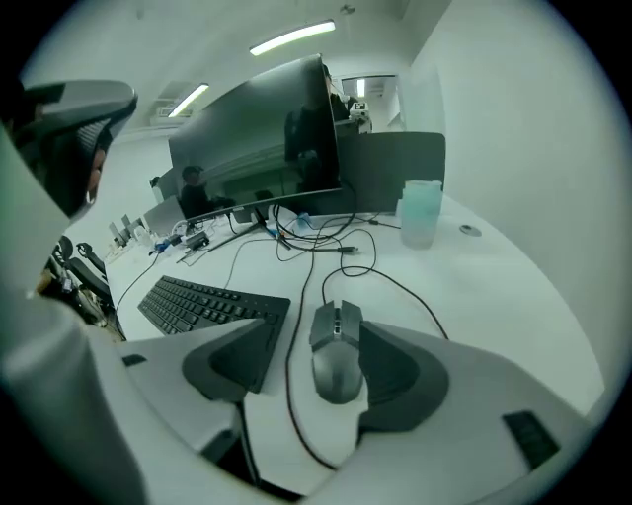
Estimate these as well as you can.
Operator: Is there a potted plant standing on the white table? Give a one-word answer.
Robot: No
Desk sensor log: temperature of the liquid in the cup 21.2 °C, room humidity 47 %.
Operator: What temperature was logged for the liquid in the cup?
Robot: 21.2 °C
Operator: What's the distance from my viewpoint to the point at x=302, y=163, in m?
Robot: It's roughly 0.322 meters from the lens.
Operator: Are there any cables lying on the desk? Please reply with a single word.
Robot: Yes
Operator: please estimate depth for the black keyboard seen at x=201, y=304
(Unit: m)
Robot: About 0.214 meters.
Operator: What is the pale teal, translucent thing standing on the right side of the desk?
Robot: It is a plastic cup.
